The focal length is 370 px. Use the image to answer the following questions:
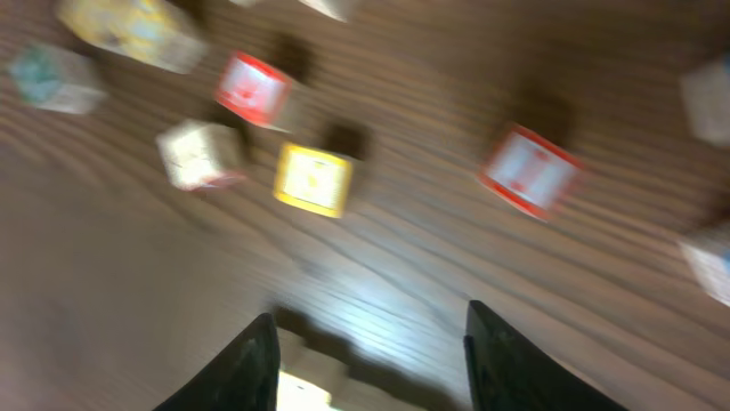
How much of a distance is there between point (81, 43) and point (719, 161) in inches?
15.14

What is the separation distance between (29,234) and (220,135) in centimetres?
21.3

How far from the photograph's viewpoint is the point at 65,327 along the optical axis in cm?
29.3

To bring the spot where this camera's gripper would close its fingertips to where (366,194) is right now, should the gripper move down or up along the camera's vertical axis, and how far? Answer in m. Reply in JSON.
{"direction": "up", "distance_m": 0.040}

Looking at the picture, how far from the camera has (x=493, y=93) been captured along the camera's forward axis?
187 mm

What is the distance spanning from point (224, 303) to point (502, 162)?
0.195 m

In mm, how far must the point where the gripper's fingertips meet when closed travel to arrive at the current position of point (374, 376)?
143

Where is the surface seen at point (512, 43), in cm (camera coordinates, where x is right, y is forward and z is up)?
(7.5, 18.3, 7.9)

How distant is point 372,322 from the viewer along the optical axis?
217 mm

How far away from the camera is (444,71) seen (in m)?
0.193

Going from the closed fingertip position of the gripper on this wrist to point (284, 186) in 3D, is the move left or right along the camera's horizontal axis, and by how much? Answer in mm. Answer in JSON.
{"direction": "left", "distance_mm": 40}

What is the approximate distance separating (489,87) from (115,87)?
9.77 inches

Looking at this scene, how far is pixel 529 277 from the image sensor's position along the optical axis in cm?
19.0

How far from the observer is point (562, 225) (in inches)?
7.21

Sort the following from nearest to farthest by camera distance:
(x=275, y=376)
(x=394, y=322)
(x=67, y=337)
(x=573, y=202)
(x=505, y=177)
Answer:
(x=275, y=376)
(x=505, y=177)
(x=573, y=202)
(x=394, y=322)
(x=67, y=337)

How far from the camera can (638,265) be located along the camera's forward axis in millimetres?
175

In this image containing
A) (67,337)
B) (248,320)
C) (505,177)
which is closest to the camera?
(505,177)

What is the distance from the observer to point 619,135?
17.3cm

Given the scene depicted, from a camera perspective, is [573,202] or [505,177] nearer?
[505,177]

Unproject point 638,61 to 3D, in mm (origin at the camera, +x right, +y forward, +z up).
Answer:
(127, 168, 66)

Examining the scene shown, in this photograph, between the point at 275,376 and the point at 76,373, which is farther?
the point at 76,373

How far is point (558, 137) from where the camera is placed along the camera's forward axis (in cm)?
18.0

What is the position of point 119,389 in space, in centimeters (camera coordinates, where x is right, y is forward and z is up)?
(-18.7, 28.3, -14.3)

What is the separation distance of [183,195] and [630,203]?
25.9 centimetres

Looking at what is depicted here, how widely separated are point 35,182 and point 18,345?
0.470 feet

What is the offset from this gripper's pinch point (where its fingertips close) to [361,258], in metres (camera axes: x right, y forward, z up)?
(0.000, 0.121, 0.003)

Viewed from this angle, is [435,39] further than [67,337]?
No
